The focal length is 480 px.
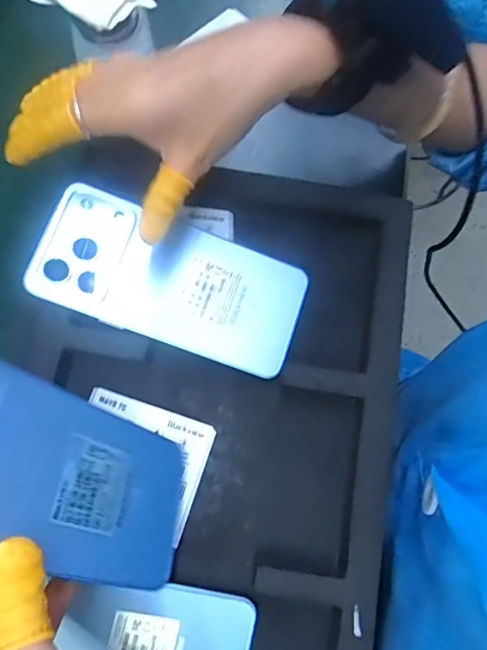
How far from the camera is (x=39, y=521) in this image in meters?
0.20

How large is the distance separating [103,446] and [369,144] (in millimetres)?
294

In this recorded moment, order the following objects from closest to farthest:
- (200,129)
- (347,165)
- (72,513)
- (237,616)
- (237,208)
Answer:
(72,513), (200,129), (237,616), (237,208), (347,165)

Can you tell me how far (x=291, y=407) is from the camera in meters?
0.30

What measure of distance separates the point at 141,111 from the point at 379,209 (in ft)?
0.53

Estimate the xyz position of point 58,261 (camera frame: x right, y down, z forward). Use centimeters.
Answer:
(-10.9, -3.7, 28.6)

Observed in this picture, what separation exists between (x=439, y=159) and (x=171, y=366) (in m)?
0.23

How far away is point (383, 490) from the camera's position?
0.28m

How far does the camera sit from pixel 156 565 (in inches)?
9.65

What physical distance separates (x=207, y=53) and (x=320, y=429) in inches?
8.49

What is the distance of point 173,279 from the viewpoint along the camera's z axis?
0.30 m

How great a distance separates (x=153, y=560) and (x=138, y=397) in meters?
0.09

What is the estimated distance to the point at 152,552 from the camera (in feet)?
0.81

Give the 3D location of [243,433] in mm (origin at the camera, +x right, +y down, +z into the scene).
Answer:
(0, 68, 302)

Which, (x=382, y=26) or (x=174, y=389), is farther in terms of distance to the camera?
(x=174, y=389)

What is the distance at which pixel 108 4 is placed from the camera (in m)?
0.29

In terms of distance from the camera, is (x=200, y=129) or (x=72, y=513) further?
(x=200, y=129)

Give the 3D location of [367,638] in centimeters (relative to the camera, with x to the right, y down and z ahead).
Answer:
(6.6, 16.8, 25.9)

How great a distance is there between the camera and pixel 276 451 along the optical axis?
298 millimetres

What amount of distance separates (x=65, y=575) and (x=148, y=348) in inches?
5.10

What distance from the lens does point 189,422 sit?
302 mm

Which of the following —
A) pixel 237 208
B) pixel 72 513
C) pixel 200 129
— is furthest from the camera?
pixel 237 208
